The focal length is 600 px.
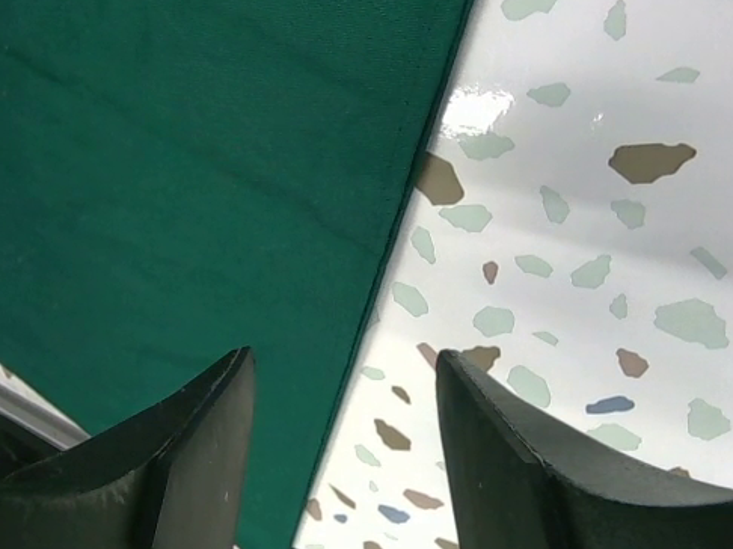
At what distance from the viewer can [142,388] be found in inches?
14.26

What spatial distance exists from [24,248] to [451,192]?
28.3 cm

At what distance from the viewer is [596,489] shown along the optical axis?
6.4 cm

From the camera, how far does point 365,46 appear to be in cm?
17.4

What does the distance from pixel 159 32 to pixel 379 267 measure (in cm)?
11.5

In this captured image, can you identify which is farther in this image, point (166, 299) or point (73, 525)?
point (166, 299)

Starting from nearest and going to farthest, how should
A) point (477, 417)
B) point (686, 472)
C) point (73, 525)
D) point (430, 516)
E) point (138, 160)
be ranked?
1. point (73, 525)
2. point (477, 417)
3. point (686, 472)
4. point (138, 160)
5. point (430, 516)

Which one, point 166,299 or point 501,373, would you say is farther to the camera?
point 166,299

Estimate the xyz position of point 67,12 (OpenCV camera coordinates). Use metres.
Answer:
(-0.117, -0.103, 0.230)

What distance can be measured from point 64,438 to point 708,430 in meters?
0.498

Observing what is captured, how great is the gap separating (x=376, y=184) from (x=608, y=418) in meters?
0.111

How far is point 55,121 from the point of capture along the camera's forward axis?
269 mm

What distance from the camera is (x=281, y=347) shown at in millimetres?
267

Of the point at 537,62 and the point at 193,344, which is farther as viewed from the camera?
the point at 193,344

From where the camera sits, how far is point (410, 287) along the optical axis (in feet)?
0.707

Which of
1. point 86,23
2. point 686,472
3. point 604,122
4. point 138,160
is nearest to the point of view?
point 604,122

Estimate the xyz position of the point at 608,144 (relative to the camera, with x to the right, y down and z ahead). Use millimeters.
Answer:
(63, -34, 157)

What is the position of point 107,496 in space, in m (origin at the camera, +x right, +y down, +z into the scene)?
(-0.027, 0.023, 0.060)

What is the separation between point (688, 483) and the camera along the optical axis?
0.219 ft

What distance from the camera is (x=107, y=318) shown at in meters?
0.339

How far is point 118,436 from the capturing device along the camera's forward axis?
0.089 meters

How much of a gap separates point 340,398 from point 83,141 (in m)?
0.164
